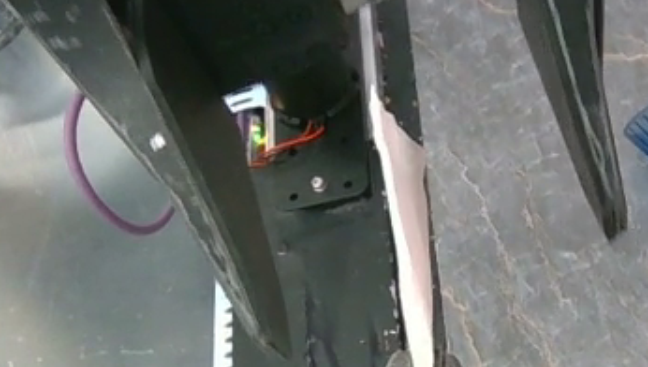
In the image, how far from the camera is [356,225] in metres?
0.563

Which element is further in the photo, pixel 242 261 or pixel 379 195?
pixel 379 195

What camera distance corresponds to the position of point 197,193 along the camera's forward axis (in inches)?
6.78

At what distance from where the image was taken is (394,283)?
1.735 feet

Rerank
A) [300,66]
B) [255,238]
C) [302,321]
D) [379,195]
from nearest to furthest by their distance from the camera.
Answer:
1. [255,238]
2. [300,66]
3. [302,321]
4. [379,195]

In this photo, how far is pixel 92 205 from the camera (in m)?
0.664

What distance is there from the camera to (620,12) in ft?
1.924

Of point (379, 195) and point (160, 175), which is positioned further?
point (379, 195)

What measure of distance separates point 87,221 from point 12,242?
2.58 inches

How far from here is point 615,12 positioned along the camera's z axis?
0.588 m

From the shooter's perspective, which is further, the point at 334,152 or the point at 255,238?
the point at 334,152

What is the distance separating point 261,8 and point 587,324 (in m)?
0.339

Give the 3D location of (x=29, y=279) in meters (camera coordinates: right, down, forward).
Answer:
(-0.221, 0.075, 0.643)

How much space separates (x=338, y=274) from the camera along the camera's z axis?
54.6 centimetres

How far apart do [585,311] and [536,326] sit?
31 mm

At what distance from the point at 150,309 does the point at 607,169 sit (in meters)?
0.469

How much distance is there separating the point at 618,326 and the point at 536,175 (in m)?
0.124

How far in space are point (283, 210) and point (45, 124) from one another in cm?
26.2

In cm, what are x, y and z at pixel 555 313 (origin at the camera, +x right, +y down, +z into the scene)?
(14.2, 7.9, 47.7)

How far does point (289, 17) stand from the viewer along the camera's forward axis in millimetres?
208

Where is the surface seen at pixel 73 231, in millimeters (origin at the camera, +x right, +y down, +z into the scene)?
(-190, 39, 655)

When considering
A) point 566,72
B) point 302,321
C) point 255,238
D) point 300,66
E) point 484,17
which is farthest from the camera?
point 484,17

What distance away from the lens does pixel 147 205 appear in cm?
64.3
